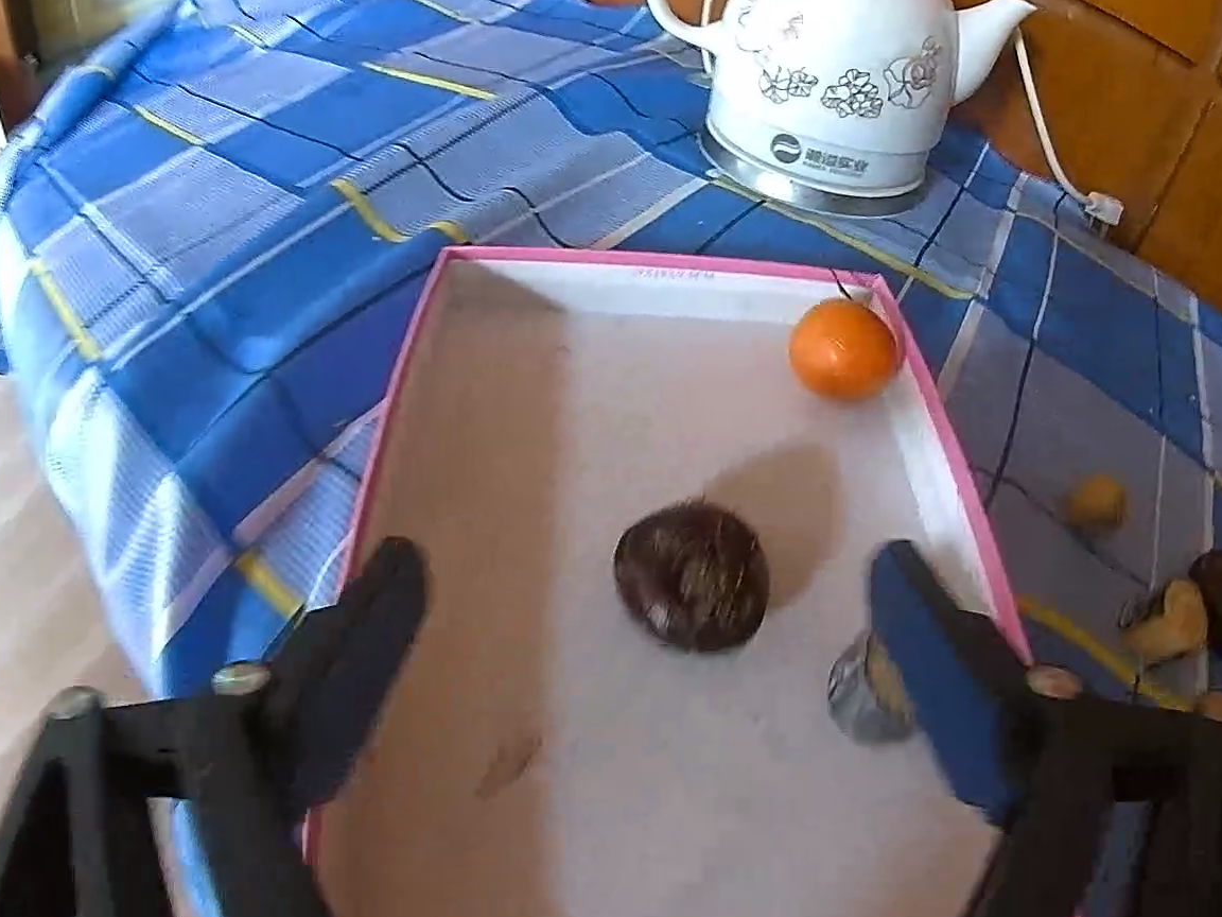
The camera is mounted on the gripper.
If I push the white kettle from its right side, will it move away from the centre or toward the centre of the photo?
Toward the centre
Looking from the bottom of the picture upward, is the dark fruit near 688,566 seen earlier than the white kettle?
Yes
In a nearest-first ordering of the white kettle and the dark fruit near 688,566 by distance from the camera, would placing the dark fruit near 688,566 second be correct or wrong?
Wrong
